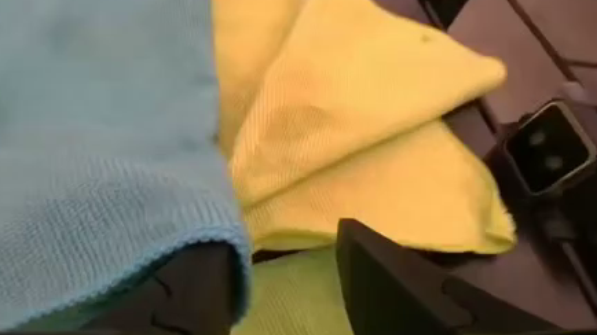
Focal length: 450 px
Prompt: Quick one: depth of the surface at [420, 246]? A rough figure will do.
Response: Close to 22 cm.

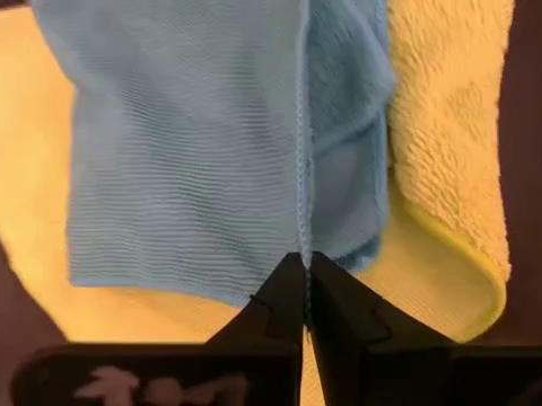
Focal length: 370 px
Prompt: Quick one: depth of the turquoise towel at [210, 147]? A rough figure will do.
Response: Close to 14 cm.

